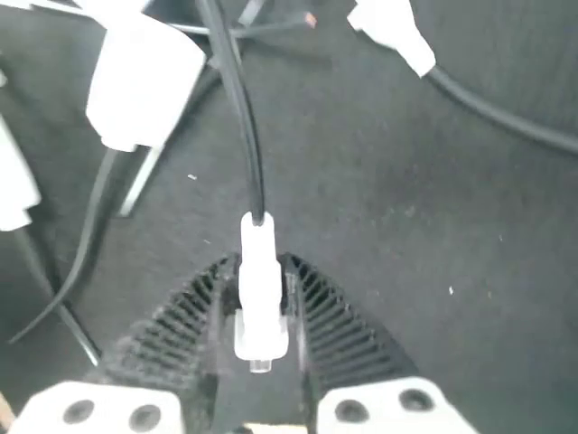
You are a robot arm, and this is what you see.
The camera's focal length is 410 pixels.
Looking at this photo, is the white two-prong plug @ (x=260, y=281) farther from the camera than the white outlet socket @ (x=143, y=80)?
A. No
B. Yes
A. No
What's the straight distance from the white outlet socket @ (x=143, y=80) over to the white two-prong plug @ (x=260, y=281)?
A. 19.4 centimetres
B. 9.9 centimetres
B. 9.9 centimetres
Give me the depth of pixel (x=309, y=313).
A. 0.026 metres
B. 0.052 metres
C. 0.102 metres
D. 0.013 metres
C. 0.102 metres
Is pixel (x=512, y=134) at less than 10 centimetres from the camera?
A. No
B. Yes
A. No
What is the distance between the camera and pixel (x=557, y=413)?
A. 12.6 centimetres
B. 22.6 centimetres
B. 22.6 centimetres
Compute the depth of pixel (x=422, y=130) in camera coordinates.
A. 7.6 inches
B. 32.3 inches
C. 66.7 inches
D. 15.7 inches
A. 7.6 inches
